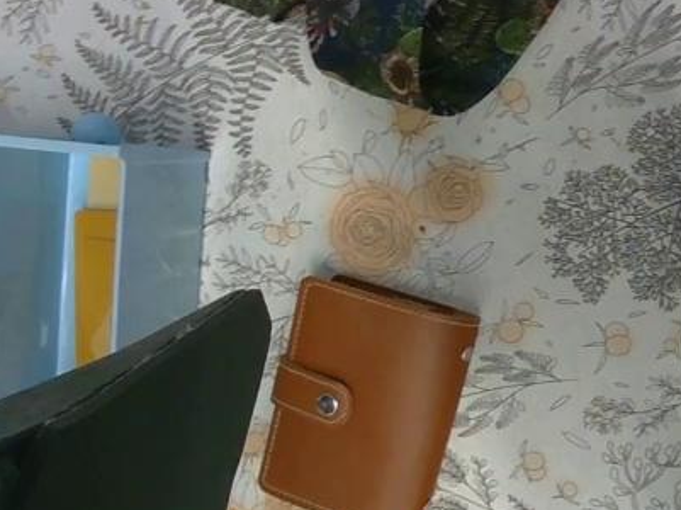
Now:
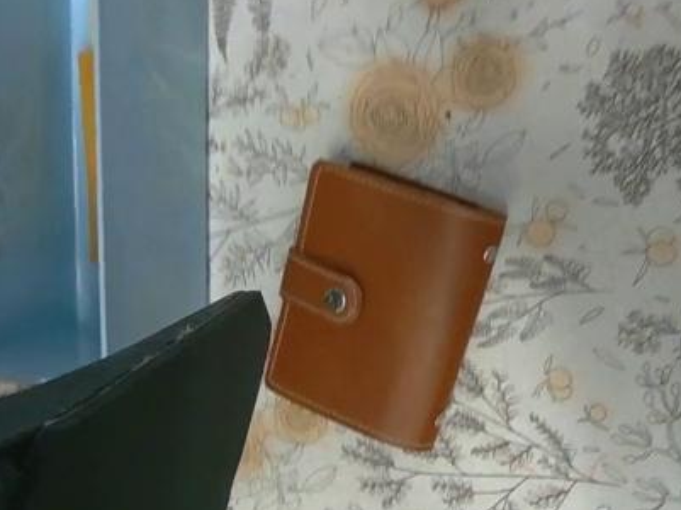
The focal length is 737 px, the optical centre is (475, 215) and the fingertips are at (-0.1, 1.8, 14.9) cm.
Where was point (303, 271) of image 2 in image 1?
[294, 378]
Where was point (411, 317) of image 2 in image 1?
[397, 414]
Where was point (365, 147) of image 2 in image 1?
[347, 260]
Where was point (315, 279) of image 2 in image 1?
[306, 386]
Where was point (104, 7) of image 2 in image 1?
[130, 180]
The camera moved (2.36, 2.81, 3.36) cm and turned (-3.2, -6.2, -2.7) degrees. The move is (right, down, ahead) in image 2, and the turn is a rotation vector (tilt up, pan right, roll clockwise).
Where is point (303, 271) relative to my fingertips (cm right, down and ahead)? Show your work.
Same point in image 1: (294, 378)
Lens distortion: small
Corrected for the turn = (294, 378) rotated by (3.2, 6.2, 2.7) degrees = (372, 326)
Disparity in x = 372 - 303 = 69 px
Pixels from centre = 372 - 475 = -103 px
Depth = (focal length * move right - pixels from centre * move ahead) / disparity = (737 * 2.36 - (-103) * 3.36) / 69 = (1739.32 - (-346.08)) / 69 = 2085.4 / 69 = 30.2 cm
Right of the camera = (x - centre x) * depth / focal length = (303 - 475) * 30.2 / 737 = -7.0 cm
Down from the camera = (y - centre y) * depth / focal length = (271 - 215) * 30.2 / 737 = 2.3 cm
Offset = (right, down, depth) - fingertips = (-7.0, 2.3, 30.2) - (-0.1, 1.8, 14.9) = (-6.9, 0.5, 15.3) cm
Between the fingers? no
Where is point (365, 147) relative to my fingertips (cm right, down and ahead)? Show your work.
Same point in image 1: (347, 260)
Lens distortion: small
Corrected for the turn = (347, 260) rotated by (3.2, 6.2, 2.7) degrees = (427, 214)
Disparity in y = 214 - 147 = 67 px
Pixels from centre = 214 - 215 = -1 px
Depth = (focal length * move down - pixels from centre * move ahead) / disparity = (737 * 2.81 - (-1) * 3.36) / 67 = (2070.97 - (-3.36)) / 67 = 2074.33 / 67 = 31.0 cm
Right of the camera = (x - centre x) * depth / focal length = (365 - 475) * 31.0 / 737 = -4.6 cm
Down from the camera = (y - centre y) * depth / focal length = (147 - 215) * 31.0 / 737 = -2.9 cm
Offset = (right, down, depth) - fingertips = (-4.6, -2.9, 31.0) - (-0.1, 1.8, 14.9) = (-4.5, -4.7, 16.1) cm
Between the fingers? no
